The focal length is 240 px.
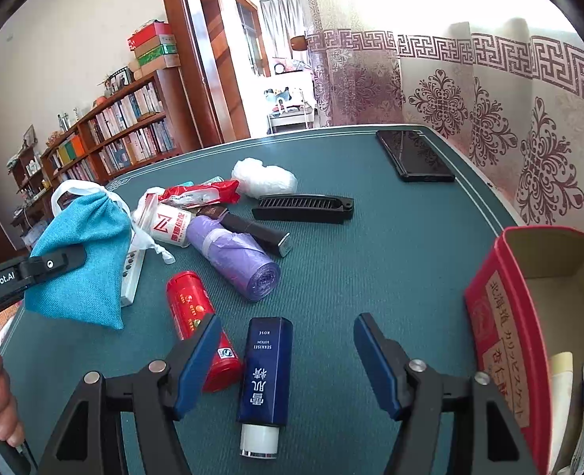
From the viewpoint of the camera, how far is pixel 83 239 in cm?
13.8

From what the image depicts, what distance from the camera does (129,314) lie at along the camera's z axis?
7.41 inches

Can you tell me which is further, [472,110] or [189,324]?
[472,110]

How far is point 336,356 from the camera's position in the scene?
0.455ft

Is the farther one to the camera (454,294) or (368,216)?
(368,216)

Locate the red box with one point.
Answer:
(502, 340)

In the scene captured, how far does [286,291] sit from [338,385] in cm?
8.2

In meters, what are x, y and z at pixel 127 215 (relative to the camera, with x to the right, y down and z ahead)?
(-0.144, -0.022, 0.178)

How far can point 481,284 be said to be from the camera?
0.394 ft

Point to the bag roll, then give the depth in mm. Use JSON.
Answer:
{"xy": [240, 261], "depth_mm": 176}

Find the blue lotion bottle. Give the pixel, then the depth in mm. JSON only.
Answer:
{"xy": [266, 376], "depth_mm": 118}

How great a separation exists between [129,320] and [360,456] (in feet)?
0.718

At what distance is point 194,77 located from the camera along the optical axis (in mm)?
1147

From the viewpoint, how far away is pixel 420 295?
15.8 centimetres

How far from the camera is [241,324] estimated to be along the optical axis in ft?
0.552

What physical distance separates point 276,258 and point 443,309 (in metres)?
0.143

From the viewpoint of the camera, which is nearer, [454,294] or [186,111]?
[454,294]

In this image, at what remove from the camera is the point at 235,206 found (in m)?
0.286

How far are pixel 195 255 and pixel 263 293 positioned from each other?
97 mm

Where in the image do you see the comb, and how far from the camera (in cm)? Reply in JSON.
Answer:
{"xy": [304, 213], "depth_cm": 23.7}

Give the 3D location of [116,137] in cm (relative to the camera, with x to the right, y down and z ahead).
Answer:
(-115.0, -68.7, 120.7)
